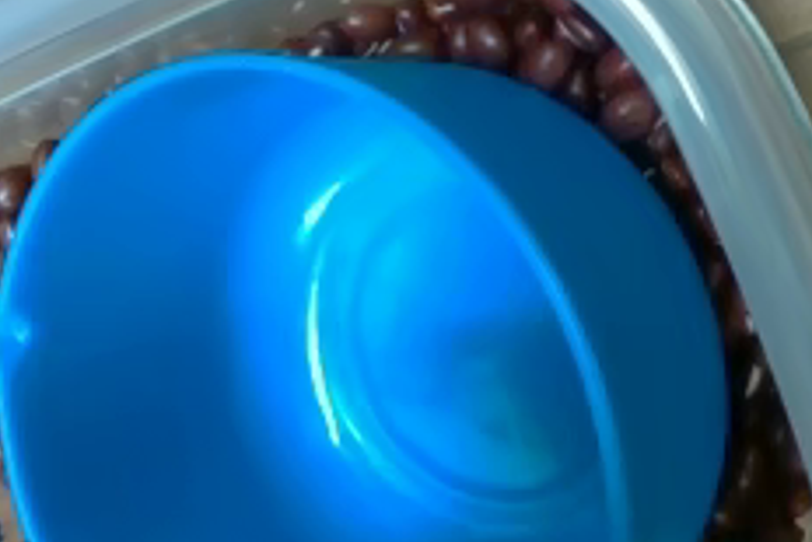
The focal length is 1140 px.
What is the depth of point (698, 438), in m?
0.128
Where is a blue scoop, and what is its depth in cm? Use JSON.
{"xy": [348, 333], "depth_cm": 16.9}
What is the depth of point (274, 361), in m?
0.168
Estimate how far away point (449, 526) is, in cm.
16.4
